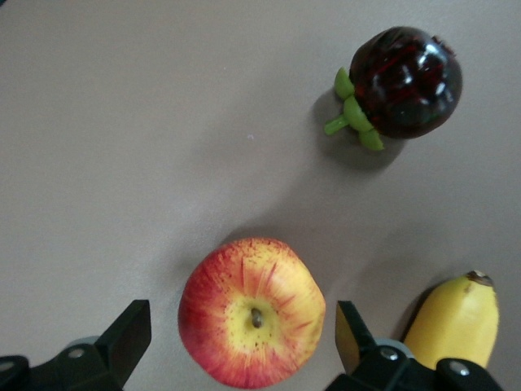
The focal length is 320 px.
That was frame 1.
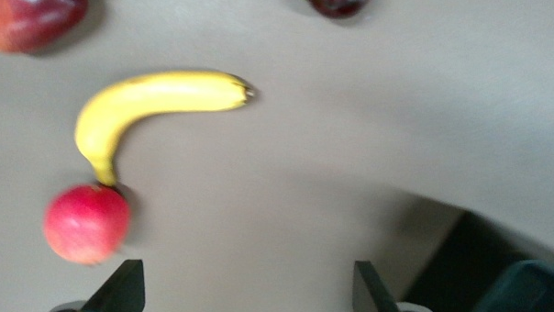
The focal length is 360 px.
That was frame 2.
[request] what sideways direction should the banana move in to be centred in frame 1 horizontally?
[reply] Left.
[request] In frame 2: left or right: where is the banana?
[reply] Left.
